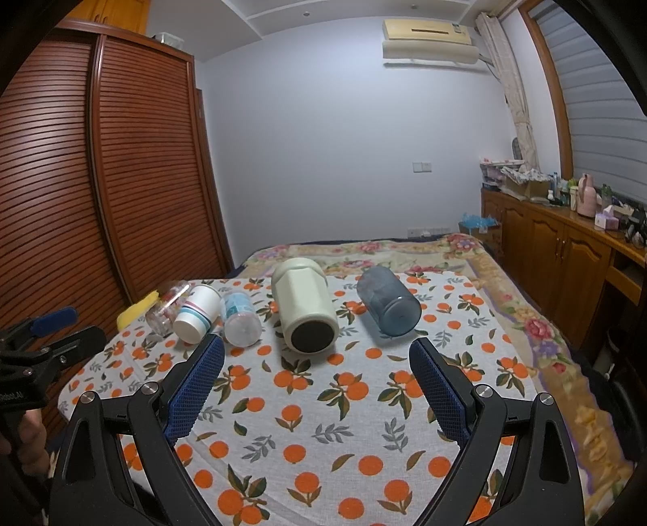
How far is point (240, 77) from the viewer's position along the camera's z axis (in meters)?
1.804

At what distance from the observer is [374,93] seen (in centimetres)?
172.4

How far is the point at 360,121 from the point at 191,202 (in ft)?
5.070

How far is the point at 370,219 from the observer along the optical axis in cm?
219.6

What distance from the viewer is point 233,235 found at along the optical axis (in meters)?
2.494

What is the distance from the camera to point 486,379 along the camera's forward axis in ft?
0.696

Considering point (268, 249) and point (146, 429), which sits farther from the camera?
point (268, 249)

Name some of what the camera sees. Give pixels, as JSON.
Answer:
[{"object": "glass", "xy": [167, 302]}]

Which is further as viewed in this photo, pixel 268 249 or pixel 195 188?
pixel 268 249

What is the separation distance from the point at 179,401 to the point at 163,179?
1204 mm

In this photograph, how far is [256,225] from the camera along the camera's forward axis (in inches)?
94.70

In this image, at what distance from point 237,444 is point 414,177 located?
7.311 ft

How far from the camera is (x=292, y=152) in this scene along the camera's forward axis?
2064 mm

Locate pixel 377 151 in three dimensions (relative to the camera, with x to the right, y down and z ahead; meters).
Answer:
(0.522, -1.010, 1.937)

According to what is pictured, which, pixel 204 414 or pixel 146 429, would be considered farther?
pixel 204 414

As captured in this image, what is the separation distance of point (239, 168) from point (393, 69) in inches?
68.12

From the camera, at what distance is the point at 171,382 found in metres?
0.071

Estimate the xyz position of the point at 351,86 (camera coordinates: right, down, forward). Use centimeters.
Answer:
(30.2, -157.7, 173.2)
